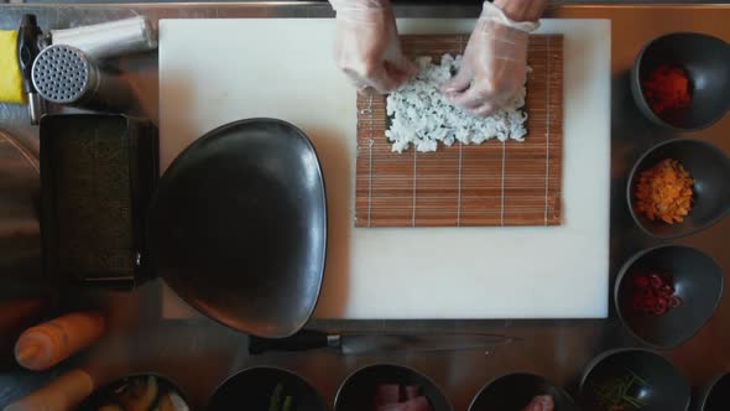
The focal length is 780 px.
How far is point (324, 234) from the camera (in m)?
0.99
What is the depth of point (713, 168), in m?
0.99
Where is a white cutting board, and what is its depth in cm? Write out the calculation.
Location: (401, 256)
Edges: (160, 63), (605, 264)
Size in pixels = sqrt((605 - 160)^2 + (264 - 63)^2) = 488 px
True size: about 63.5 cm
Distance = focal length * true size / size in pixels = 780 * 63.5 / 488 = 101.5 cm
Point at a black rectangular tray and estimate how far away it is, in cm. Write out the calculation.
Location: (97, 197)
Edges: (97, 114), (97, 284)
Size in pixels = 284 - 114 = 170 px
True size: about 20.8 cm
Distance = focal length * true size / size in pixels = 780 * 20.8 / 170 = 95.4 cm
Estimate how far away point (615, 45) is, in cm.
103.4
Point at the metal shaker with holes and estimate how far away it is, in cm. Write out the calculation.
Location: (79, 81)
Edges: (34, 63), (131, 100)
Size in pixels = sqrt((131 - 34)^2 + (100 - 63)^2) = 104 px
True size: about 12.5 cm
Distance = focal length * true size / size in pixels = 780 * 12.5 / 104 = 93.8 cm
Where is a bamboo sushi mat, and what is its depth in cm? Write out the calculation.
Location: (467, 166)
Edges: (355, 198), (561, 121)
Size in pixels = sqrt((561 - 355)^2 + (198 - 121)^2) = 220 px
True size: about 28.3 cm
Distance = focal length * true size / size in pixels = 780 * 28.3 / 220 = 100.3 cm
